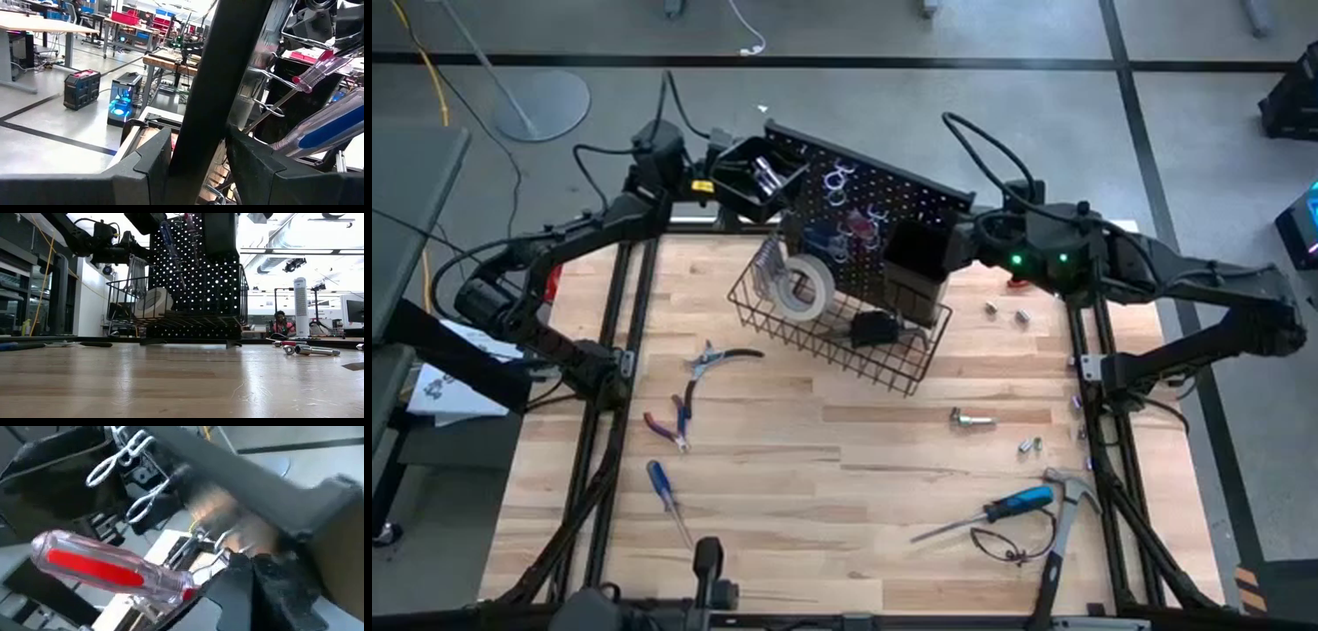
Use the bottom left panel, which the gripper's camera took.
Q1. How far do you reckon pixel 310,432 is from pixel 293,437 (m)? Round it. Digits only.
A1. 0.15

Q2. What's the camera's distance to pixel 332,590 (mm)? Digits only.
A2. 87

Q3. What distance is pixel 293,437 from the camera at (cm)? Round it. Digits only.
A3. 250

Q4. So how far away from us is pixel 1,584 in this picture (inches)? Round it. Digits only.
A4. 36

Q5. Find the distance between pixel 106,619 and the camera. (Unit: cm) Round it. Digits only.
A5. 83

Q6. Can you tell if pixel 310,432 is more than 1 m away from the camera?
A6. yep

